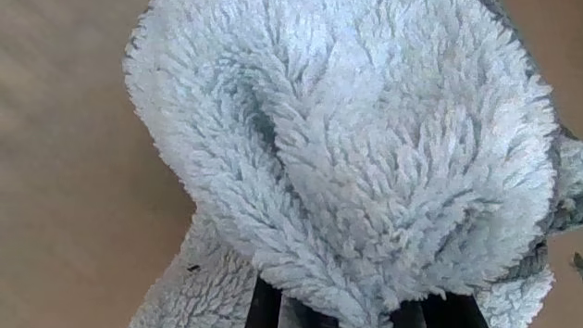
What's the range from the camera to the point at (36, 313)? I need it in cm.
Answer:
roughly 20 cm
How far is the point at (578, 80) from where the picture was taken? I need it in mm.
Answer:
roughly 246 mm
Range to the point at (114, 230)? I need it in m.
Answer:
roughly 0.21 m
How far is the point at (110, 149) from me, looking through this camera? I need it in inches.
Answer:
roughly 8 in
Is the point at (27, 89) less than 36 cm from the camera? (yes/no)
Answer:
yes
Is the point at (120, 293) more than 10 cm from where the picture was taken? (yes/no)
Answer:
yes
